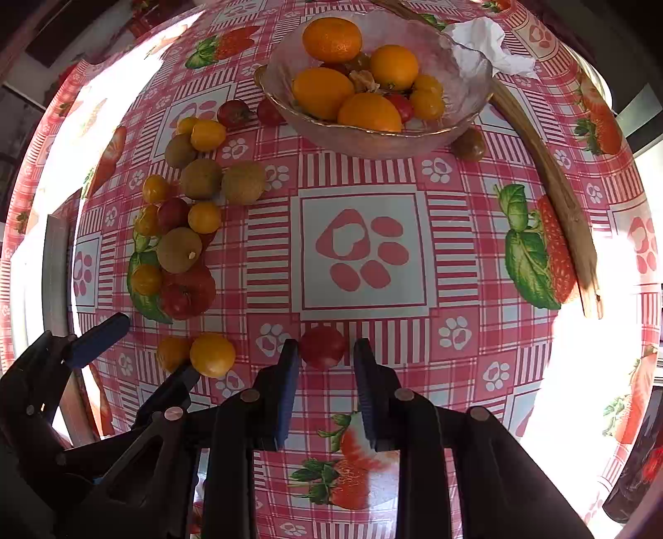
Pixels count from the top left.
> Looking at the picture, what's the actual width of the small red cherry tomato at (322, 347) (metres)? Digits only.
0.023
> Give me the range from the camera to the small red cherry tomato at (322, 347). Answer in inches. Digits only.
4.7
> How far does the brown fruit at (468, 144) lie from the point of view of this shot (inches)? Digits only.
4.5
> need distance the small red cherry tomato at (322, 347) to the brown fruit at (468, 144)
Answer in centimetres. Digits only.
13.9
